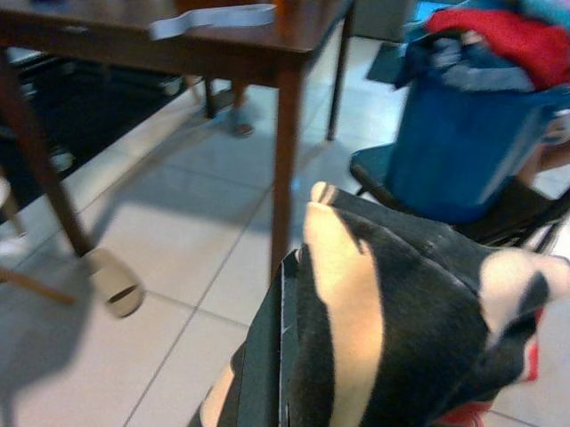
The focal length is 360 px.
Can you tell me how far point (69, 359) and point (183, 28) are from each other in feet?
2.843

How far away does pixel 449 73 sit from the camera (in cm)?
55.9

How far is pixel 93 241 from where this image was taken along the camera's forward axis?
4.231 feet

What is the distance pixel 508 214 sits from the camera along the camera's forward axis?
0.839 meters

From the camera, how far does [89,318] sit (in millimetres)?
1029

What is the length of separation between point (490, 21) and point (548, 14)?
3.18 inches

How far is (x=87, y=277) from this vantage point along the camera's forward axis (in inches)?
44.94

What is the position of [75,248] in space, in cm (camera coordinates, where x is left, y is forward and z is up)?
(68.7, 116.4, -11.6)

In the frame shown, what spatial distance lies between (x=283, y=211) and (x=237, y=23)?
36.4cm

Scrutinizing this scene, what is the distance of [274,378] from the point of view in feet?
0.224

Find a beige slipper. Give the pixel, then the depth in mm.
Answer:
(117, 280), 1105 mm

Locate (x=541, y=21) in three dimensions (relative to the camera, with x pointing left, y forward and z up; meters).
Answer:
(-0.377, 0.543, 0.285)

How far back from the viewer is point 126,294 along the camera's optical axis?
3.547ft

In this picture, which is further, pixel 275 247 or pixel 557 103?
pixel 275 247

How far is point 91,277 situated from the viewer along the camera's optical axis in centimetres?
113.0

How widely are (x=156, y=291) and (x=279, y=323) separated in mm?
1148

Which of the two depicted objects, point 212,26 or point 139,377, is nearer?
point 212,26
